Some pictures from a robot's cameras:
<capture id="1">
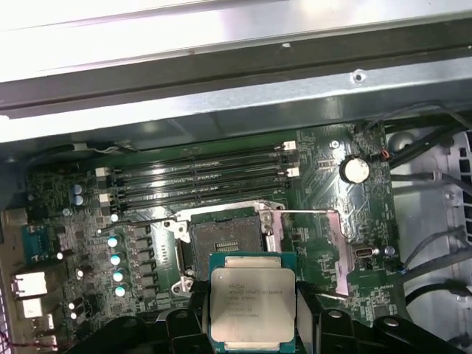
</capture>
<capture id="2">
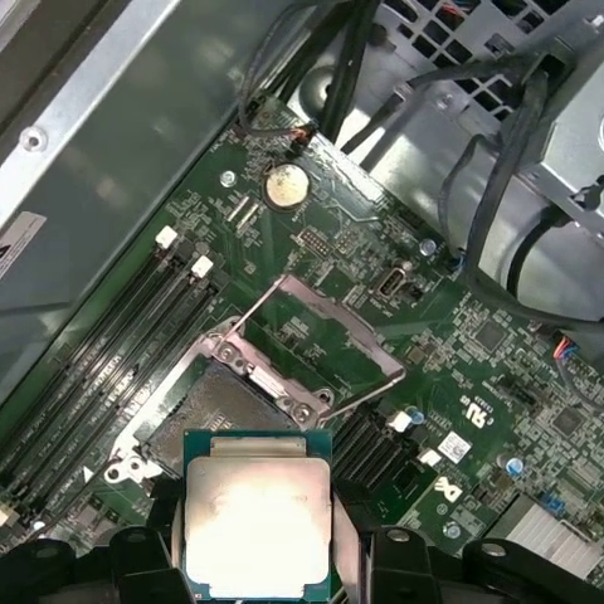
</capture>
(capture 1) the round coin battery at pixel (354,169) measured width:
2.4 centimetres.
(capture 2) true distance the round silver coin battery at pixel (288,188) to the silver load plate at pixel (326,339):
7.5 centimetres.
